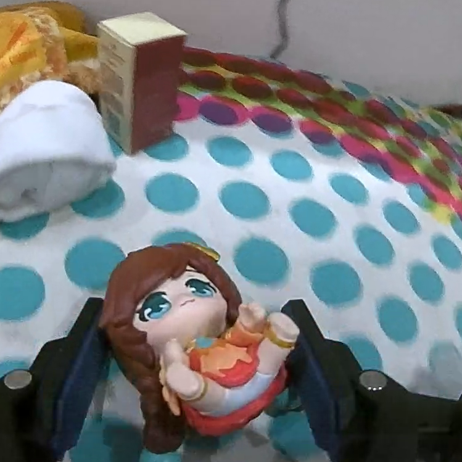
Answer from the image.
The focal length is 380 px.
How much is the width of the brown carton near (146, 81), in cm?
about 3.8 centimetres
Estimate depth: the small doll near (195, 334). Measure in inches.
about 3.6 inches
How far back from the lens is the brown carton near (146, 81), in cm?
about 15.8 centimetres
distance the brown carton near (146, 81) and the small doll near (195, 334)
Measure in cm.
about 11.1 centimetres
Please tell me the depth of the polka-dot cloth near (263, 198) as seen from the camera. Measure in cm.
about 18.3 centimetres
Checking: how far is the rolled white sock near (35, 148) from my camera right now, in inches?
about 5.0 inches
